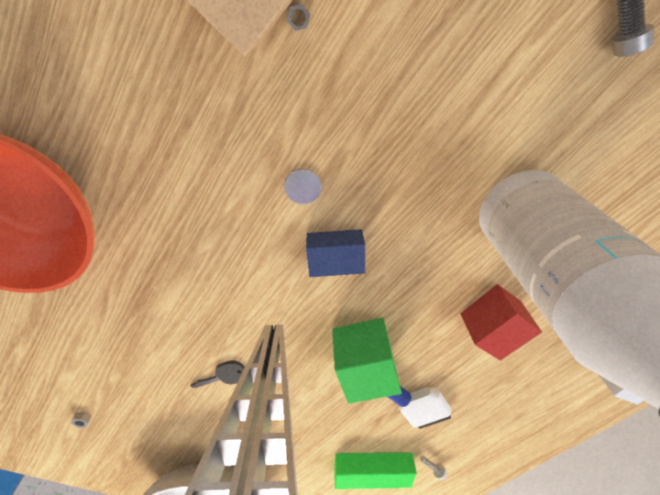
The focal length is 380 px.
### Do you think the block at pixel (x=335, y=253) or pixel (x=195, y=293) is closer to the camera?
the block at pixel (x=335, y=253)

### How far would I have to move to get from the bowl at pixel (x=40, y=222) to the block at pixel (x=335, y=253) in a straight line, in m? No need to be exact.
approx. 0.18 m

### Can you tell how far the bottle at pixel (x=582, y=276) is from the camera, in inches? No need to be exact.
approx. 6 in

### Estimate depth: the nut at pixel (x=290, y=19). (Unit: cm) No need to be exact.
approx. 17 cm

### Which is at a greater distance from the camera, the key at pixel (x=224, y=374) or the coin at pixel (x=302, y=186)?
the key

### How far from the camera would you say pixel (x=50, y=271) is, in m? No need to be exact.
approx. 0.23 m

